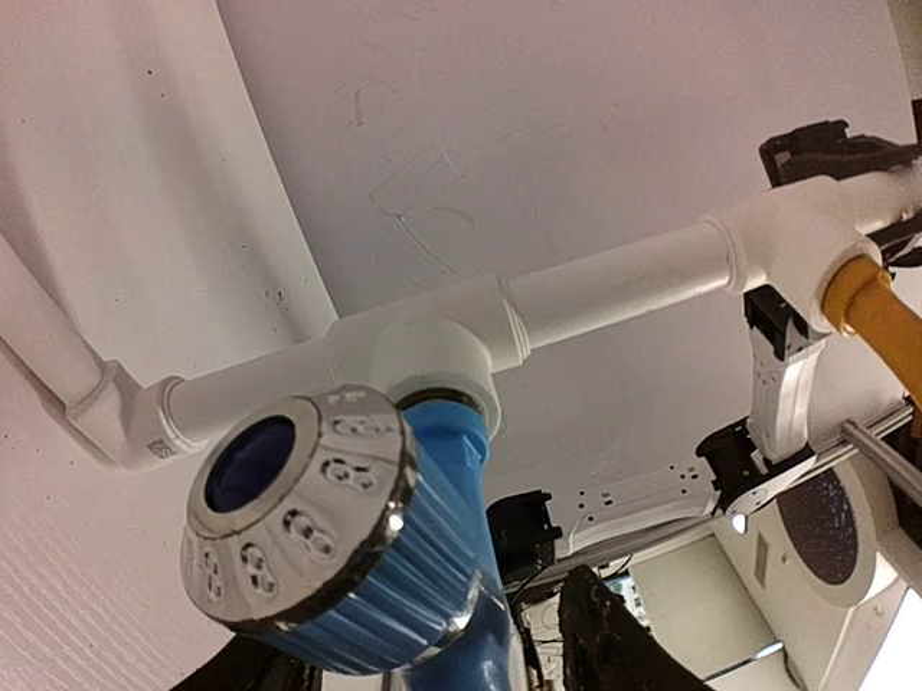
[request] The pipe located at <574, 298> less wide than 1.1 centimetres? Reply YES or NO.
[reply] NO
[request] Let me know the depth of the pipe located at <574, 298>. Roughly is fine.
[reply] Approximately 16 centimetres
